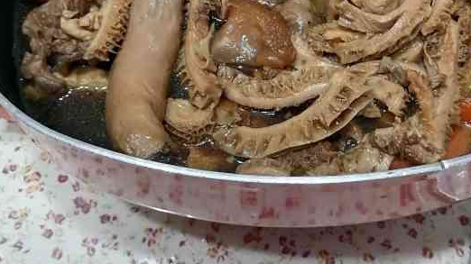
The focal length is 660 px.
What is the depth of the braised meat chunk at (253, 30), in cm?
30.4
